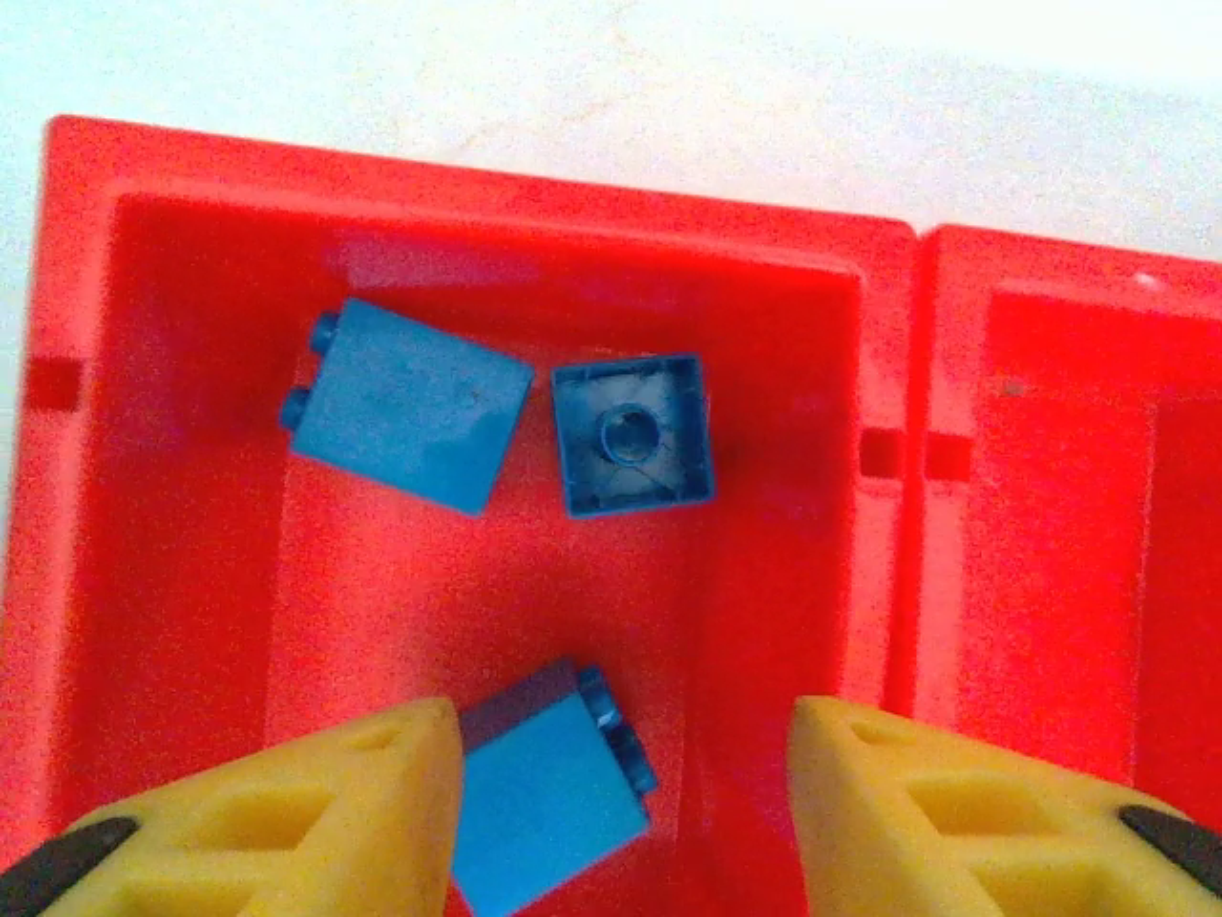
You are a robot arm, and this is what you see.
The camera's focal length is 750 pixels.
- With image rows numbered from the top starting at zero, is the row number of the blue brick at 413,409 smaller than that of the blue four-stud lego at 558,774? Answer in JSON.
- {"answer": "yes"}
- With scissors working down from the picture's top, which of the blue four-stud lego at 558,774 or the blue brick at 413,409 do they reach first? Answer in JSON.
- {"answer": "the blue brick"}
